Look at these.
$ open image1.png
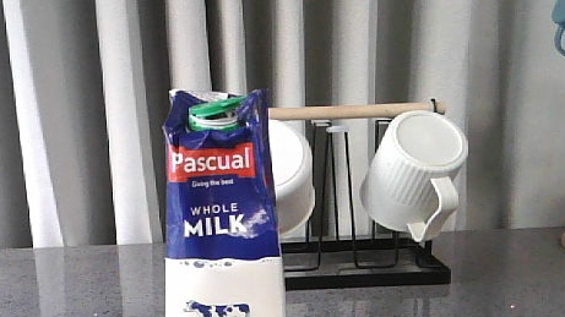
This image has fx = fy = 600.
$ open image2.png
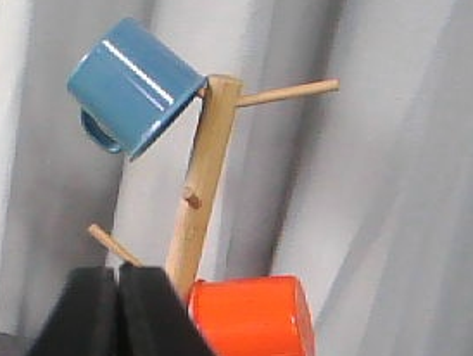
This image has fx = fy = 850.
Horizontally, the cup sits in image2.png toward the left.
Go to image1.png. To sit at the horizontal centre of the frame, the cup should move left.
